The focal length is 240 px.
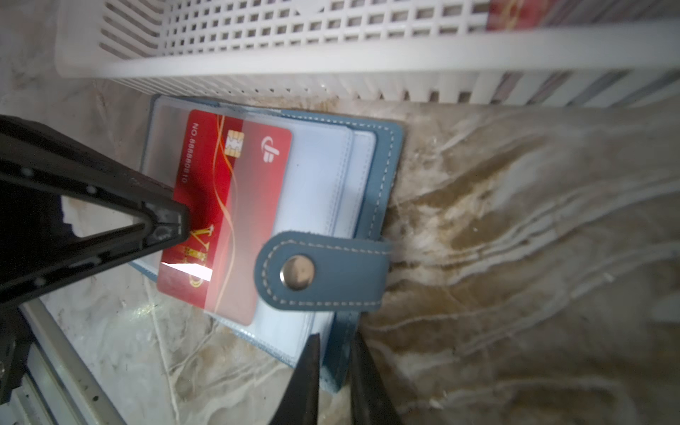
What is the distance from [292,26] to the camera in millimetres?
116

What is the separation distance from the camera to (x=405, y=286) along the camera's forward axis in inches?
3.57

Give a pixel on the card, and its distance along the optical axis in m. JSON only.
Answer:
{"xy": [220, 205], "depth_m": 0.115}

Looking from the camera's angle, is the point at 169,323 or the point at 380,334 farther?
the point at 169,323

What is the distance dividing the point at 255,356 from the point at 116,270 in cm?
13.0

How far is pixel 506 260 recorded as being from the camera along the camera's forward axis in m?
0.079

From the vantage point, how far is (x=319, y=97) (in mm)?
108

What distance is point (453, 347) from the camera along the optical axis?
0.273 feet

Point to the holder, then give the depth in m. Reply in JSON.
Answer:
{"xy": [386, 173], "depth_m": 0.093}

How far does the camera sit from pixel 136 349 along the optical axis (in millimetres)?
155

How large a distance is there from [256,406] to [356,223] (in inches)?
3.86

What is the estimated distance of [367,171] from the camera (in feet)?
0.308

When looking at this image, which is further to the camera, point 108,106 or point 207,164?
point 108,106

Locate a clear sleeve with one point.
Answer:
(316,165)

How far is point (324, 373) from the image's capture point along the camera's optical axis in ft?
0.322

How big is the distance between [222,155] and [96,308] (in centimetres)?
16.6

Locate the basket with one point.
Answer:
(331, 55)

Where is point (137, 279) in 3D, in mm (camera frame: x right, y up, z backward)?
(-131, -43, -158)

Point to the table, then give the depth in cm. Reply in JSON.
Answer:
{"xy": [515, 258], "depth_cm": 7.8}

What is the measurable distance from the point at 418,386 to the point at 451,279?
39mm

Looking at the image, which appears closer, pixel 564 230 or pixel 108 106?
pixel 564 230

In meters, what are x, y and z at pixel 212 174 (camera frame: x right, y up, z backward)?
(-0.060, 0.017, -0.117)
